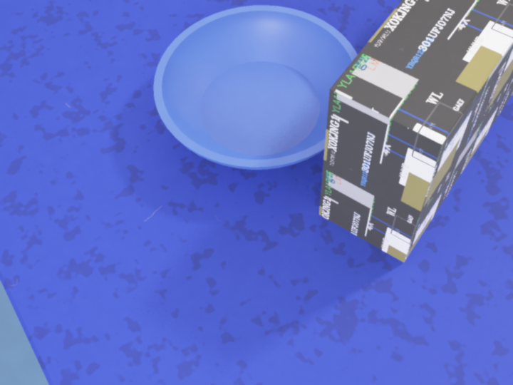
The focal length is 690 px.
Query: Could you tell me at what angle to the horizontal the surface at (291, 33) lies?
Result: ~52 degrees
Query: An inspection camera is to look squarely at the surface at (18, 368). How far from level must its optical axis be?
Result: ~90 degrees
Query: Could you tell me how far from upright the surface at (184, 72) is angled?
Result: ~41 degrees
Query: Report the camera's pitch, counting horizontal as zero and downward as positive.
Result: ~58 degrees
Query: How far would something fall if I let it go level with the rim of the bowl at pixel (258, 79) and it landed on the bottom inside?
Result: ~21 millimetres
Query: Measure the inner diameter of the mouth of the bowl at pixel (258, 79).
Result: ~99 millimetres
